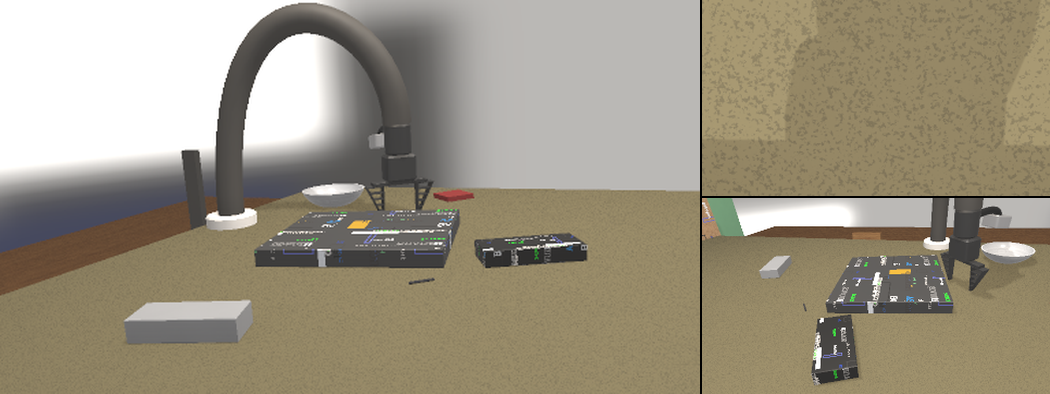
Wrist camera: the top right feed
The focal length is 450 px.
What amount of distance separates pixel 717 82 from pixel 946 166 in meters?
0.065

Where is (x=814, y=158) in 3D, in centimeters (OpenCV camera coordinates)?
(-1.6, 1.6, 12.2)

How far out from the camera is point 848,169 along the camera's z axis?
123 millimetres

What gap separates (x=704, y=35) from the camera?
11.4 centimetres

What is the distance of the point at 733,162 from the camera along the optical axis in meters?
0.122

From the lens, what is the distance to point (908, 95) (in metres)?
0.118

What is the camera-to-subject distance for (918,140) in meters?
0.121

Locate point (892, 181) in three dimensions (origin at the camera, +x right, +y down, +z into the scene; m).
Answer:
(0.004, 0.022, 0.124)

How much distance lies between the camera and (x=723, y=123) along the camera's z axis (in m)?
0.119

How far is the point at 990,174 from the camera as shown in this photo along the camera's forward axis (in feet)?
0.407

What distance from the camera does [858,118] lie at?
12.0 centimetres

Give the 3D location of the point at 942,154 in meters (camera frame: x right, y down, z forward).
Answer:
(0.018, 0.015, 0.122)

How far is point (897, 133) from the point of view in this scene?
12.1cm
